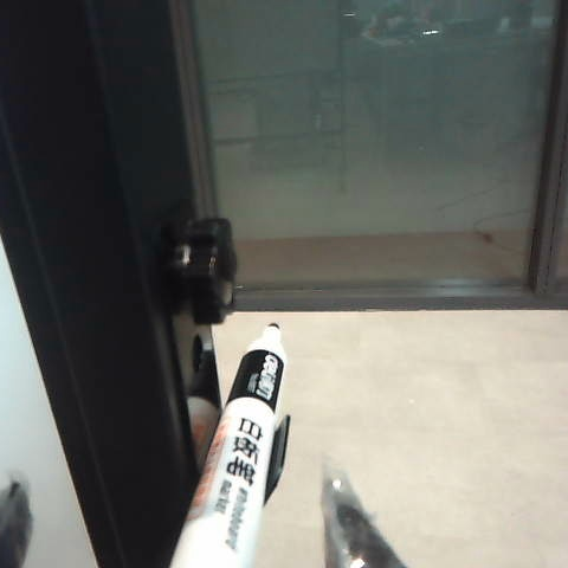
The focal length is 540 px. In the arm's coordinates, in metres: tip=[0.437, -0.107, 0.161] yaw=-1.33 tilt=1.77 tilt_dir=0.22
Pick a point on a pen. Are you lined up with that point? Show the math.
Pen: pixel (237, 468)
Going straight down, the gripper lands at: (182, 548)
Error right in the picture ≈ 0.010 m
Error up in the picture ≈ 0.021 m
Picture right, in the arm's axes = (cos(yaw), sin(yaw)) = (cos(-1.33), sin(-1.33)) = (0.238, -0.971)
Picture up, in the arm's axes = (-sin(yaw), cos(yaw)) = (0.971, 0.238)
Move = error right × picture right + error up × picture up = 0.010 × (0.238, -0.971) + 0.021 × (0.971, 0.238) = (0.023, -0.005) m
Goal = tip + move = (0.437, -0.107) + (0.023, -0.005) = (0.460, -0.112) m
Distance to move = √(0.023² + (-0.005)²) = 0.024 m
Lined up (within 0.02 m)? 0.024 ≥ 0.02, so no
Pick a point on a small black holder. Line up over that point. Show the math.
Small black holder: pixel (276, 456)
Going straight down, the gripper lands at: (182, 548)
Error right in the picture ≈ 0.019 m
Error up in the picture ≈ 0.031 m
Picture right, in the arm's axes = (cos(yaw), sin(yaw)) = (cos(-1.33), sin(-1.33)) = (0.238, -0.971)
Picture up, in the arm's axes = (-sin(yaw), cos(yaw)) = (0.971, 0.238)
Move = error right × picture right + error up × picture up = 0.019 × (0.238, -0.971) + 0.031 × (0.971, 0.238) = (0.035, -0.011) m
Goal = tip + move = (0.437, -0.107) + (0.035, -0.011) = (0.472, -0.118) m
Distance to move = √(0.035² + (-0.011)²) = 0.037 m
Lined up to begin with (within 0.02 m)? 0.037 ≥ 0.02, so no
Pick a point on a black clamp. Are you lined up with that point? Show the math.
Black clamp: pixel (202, 266)
Going straight down, the gripper lands at: (182, 548)
Error right in the picture ≈ 0.007 m
Error up in the picture ≈ 0.023 m
Picture right, in the arm's axes = (cos(yaw), sin(yaw)) = (cos(-1.33), sin(-1.33)) = (0.238, -0.971)
Picture up, in the arm's axes = (-sin(yaw), cos(yaw)) = (0.971, 0.238)
Move = error right × picture right + error up × picture up = 0.007 × (0.238, -0.971) + 0.023 × (0.971, 0.238) = (0.024, -0.001) m
Goal = tip + move = (0.437, -0.107) + (0.024, -0.001) = (0.461, -0.108) m
Distance to move = √(0.024² + (-0.001)²) = 0.024 m
Lined up (within 0.02 m)? 0.024 ≥ 0.02, so no
